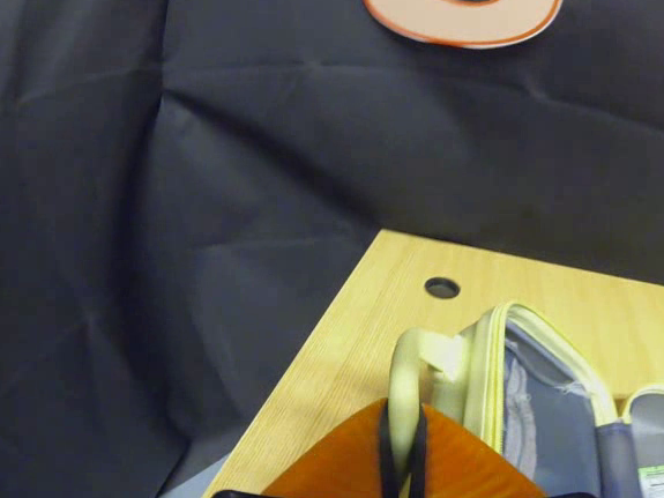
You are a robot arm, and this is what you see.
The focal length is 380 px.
Tell me the distance from the viewpoint to the point at (440, 132). Answer in millimetres. No need to be exact. Number only.
537

Tell me the distance from the viewpoint to the point at (462, 438). Answer in millimetres. No need to be exact. Number only.
103

Tell me the distance from the viewpoint to the point at (482, 82). Answer in millimetres. No need to be exact. Number only.
456

Tell me the distance from the viewpoint to the point at (276, 418). Answer in millimetres. No need to be exact. Number only.
363

Tell me the distance from the viewpoint to the point at (187, 7). Answer in millimetres. No need to be exact. Number only.
499

Tell me the distance from the viewpoint to the point at (237, 369). Answer in millimetres. No need to be exact. Number only.
834

How far does the camera sit from the point at (627, 249)? Answer in millimetres. No need to be exact. Number only.
506

